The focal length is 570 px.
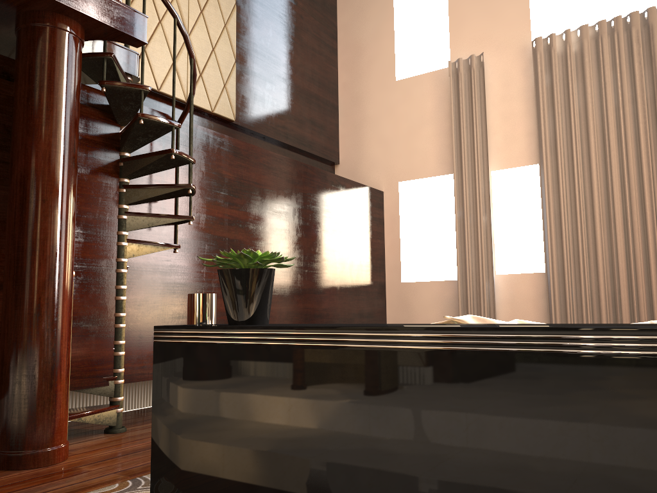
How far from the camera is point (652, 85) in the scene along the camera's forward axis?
503 centimetres

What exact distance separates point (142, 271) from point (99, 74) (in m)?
1.23

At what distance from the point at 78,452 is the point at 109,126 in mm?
1893

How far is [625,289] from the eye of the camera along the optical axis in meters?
4.97

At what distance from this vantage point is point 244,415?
4.43 feet

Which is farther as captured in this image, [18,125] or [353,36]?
[353,36]

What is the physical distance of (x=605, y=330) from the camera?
37.0 inches

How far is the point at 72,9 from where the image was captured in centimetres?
283

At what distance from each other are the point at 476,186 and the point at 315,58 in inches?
95.6

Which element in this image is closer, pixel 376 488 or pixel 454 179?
pixel 376 488

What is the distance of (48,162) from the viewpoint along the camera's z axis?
109 inches

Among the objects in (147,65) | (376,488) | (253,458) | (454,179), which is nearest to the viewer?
(376,488)

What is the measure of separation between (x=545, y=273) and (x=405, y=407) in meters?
4.68

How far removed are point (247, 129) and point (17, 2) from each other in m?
2.90

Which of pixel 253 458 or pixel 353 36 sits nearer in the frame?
pixel 253 458

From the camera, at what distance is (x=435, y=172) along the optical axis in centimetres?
618

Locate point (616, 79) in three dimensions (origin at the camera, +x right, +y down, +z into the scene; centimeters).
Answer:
(262, -152, 518)

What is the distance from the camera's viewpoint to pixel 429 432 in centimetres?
109

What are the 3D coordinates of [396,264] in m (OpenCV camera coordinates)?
(0.76, 0.20, 6.35)

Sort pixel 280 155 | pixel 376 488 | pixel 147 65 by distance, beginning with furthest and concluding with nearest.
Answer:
pixel 280 155, pixel 147 65, pixel 376 488

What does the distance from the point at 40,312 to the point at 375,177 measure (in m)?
4.49

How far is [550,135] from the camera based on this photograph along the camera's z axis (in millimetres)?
5494

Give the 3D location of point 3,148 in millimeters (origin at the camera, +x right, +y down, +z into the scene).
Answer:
(-1695, -510, 2967)
